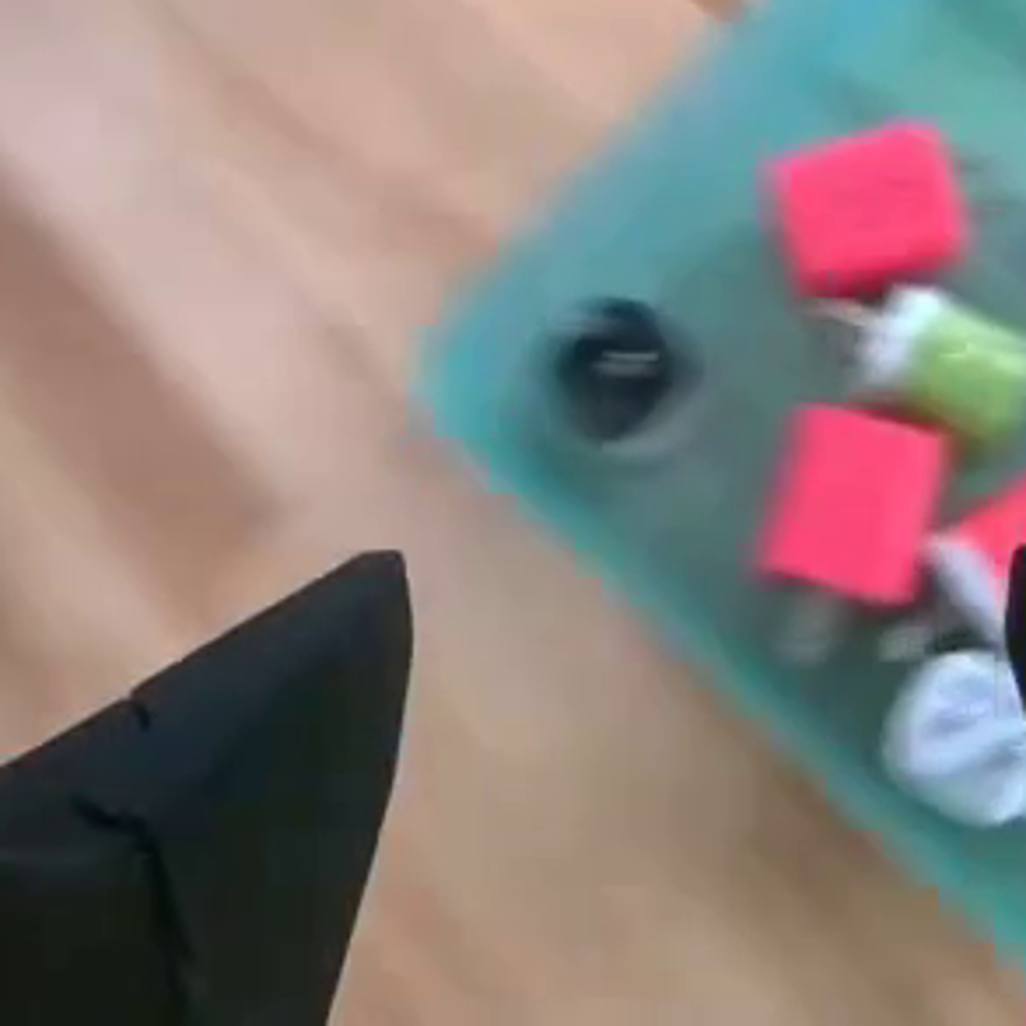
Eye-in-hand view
The way the red block seen at column 870, row 208 must go, vertically in the frame, to land at the pink plug block seen at column 863, row 463 is down.
Answer: to be horizontally centred in the photo, the red block seen at column 870, row 208 moves left.
